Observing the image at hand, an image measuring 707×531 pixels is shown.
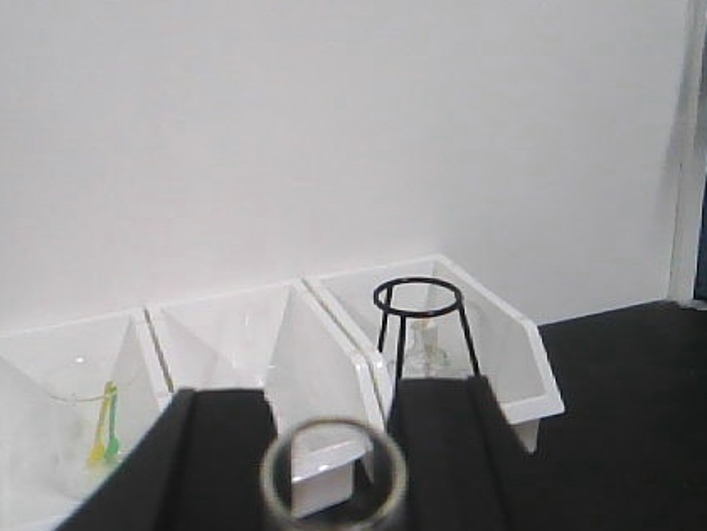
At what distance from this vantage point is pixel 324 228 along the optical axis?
0.842 meters

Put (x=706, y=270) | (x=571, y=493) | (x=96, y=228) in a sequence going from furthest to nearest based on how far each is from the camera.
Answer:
1. (x=706, y=270)
2. (x=96, y=228)
3. (x=571, y=493)

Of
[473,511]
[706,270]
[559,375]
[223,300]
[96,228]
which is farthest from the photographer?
[706,270]

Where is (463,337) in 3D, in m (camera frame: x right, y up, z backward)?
(0.104, -0.068, -0.789)

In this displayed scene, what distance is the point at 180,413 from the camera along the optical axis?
10.8cm

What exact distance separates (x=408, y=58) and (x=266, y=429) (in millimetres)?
742

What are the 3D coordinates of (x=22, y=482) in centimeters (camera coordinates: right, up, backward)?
(-28.7, -18.8, -72.5)

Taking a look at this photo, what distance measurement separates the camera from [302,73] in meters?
0.777

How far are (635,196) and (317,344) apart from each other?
1.451 ft

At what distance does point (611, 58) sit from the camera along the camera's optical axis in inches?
35.28

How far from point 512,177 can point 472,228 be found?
0.070 m

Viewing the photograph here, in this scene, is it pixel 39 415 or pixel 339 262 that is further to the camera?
pixel 339 262

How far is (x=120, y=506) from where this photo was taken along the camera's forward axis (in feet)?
0.287

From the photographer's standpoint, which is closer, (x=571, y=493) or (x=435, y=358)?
(x=571, y=493)

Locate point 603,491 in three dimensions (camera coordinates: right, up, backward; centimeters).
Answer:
(20.6, -18.6, -70.6)

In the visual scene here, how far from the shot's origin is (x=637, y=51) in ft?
2.968

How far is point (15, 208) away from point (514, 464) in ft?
2.314

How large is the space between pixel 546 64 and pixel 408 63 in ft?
0.520

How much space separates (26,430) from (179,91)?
0.335 meters

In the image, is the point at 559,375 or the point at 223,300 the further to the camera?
the point at 559,375

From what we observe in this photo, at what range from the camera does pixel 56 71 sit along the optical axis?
2.288 ft

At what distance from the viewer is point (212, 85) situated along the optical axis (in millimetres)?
750

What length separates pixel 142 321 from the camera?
77.3 cm
